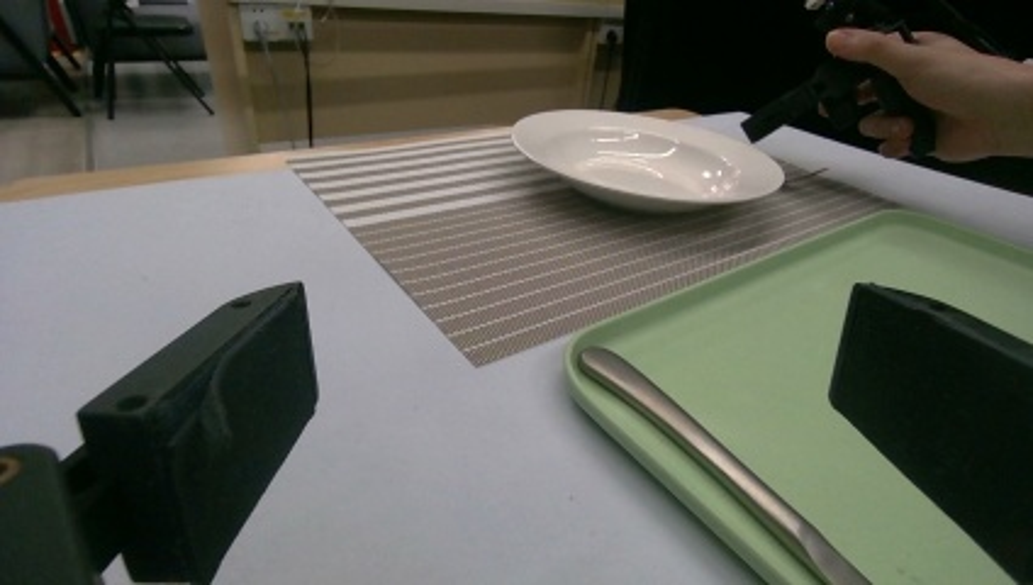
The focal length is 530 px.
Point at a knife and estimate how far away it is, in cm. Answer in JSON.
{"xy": [605, 366], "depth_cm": 22.8}
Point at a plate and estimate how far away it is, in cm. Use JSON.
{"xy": [646, 164], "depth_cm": 47.7}
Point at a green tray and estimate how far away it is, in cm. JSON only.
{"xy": [734, 342], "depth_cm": 26.6}
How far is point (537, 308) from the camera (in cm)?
27.9
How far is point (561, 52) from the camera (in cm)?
193.1
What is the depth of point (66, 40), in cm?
297.0
